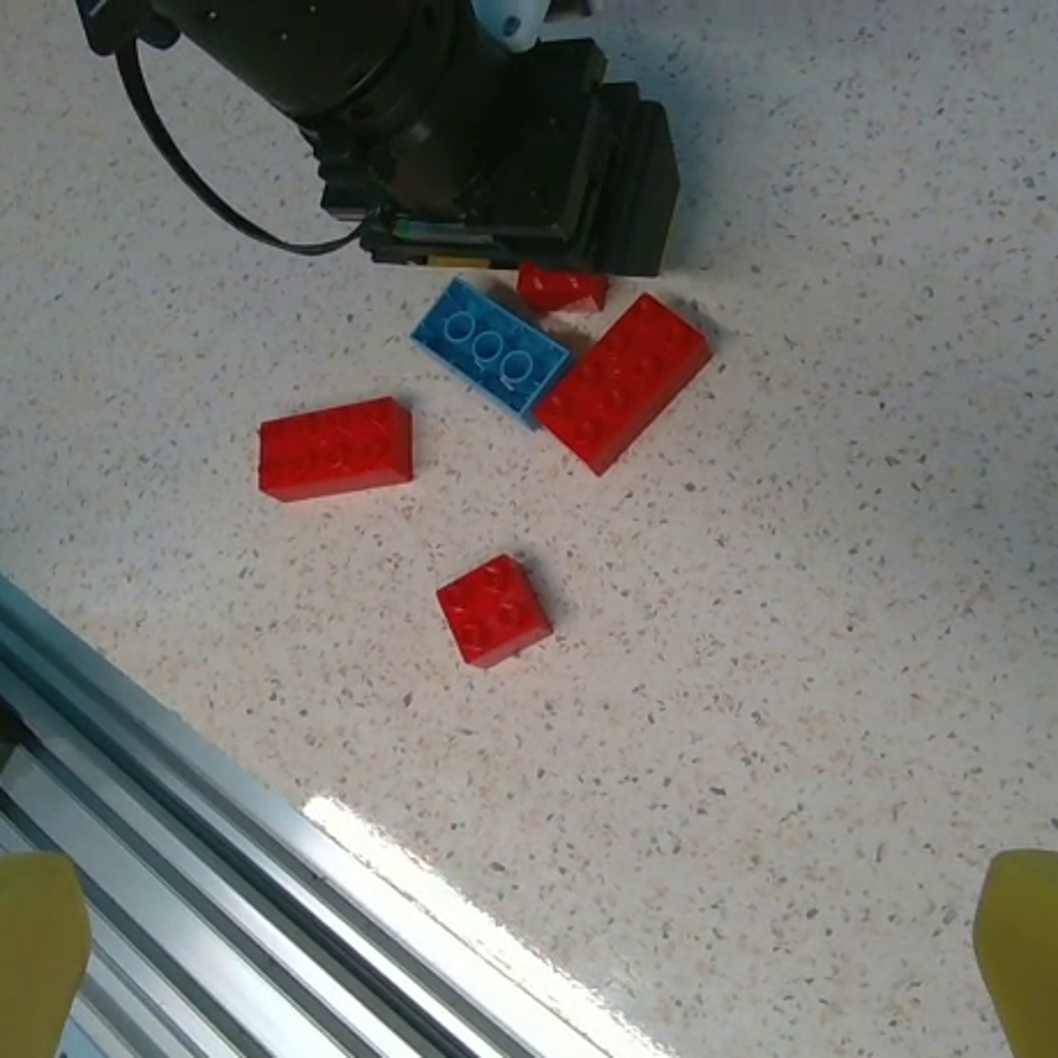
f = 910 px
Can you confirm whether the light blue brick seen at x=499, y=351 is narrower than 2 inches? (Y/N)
Y

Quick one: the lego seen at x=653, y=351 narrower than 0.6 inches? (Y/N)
N

